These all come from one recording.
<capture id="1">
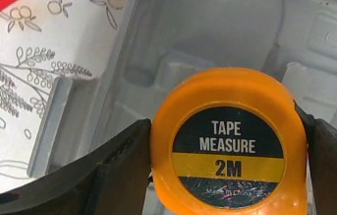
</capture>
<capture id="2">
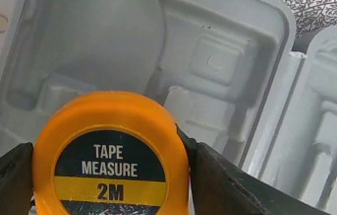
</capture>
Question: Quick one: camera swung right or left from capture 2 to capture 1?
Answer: left

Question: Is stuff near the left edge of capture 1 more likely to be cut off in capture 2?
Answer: yes

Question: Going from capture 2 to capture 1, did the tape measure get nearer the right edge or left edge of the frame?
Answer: right edge

